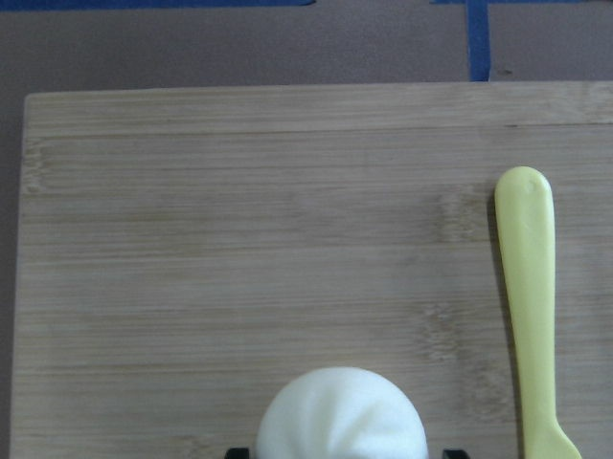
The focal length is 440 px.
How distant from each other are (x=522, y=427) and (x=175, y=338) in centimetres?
13.4

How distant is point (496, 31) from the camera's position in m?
0.195

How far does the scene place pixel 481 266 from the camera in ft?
0.561

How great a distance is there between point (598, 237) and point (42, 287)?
0.215m

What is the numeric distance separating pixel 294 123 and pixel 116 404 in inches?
5.03

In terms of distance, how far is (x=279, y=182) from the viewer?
17.6cm

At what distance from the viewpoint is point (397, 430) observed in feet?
0.451

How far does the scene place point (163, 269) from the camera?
0.172m

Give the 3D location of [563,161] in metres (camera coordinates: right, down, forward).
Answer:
(0.101, -0.026, 0.175)

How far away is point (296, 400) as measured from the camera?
14.4 centimetres

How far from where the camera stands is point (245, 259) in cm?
17.3

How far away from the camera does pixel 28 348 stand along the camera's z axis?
167mm

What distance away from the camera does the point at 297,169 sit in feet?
0.580

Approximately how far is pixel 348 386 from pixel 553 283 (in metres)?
0.087

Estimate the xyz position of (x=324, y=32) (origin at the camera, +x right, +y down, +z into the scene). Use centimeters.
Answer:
(0.7, -8.5, 19.3)

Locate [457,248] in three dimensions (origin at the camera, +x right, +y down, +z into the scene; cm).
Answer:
(5.8, 0.8, 17.2)

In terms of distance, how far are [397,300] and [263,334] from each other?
5.3 cm

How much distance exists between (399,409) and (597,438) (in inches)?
3.21
